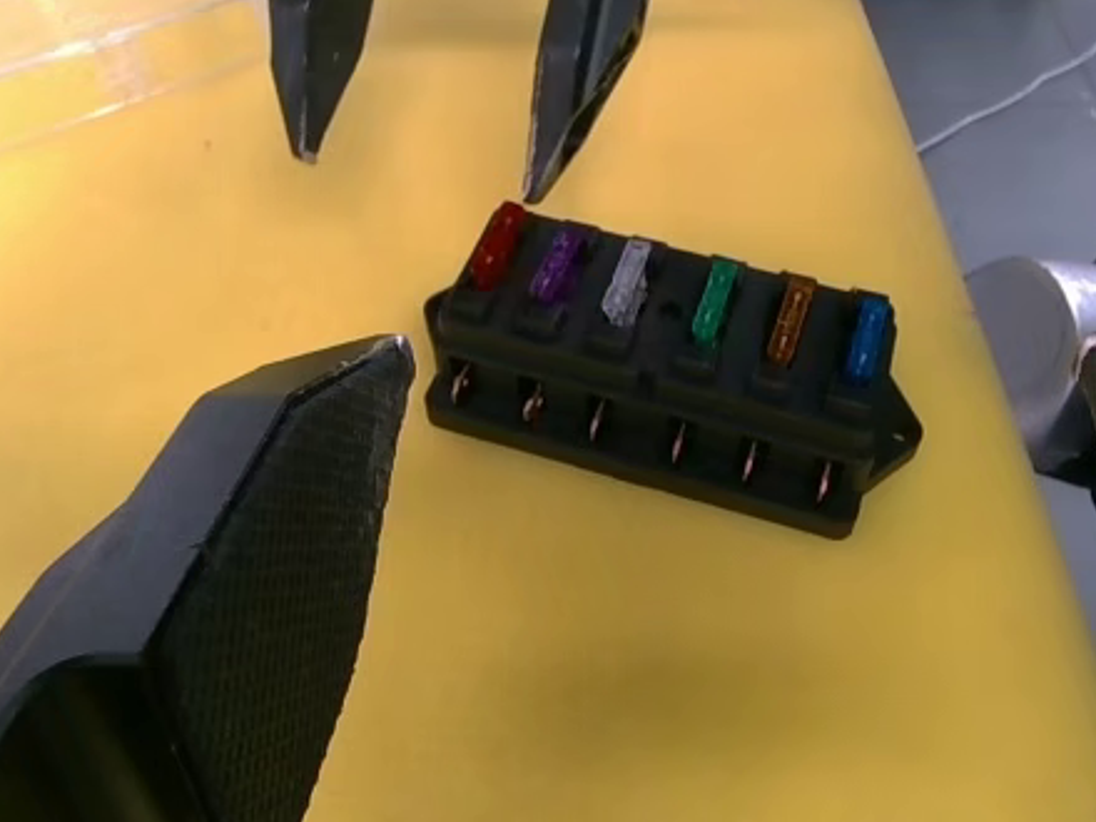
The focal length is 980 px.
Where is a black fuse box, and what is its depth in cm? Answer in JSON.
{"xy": [728, 427], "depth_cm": 19.0}
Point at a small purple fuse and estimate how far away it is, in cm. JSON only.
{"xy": [556, 277], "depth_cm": 19.8}
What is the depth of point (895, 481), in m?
0.21
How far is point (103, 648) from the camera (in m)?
0.06
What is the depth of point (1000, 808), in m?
0.17
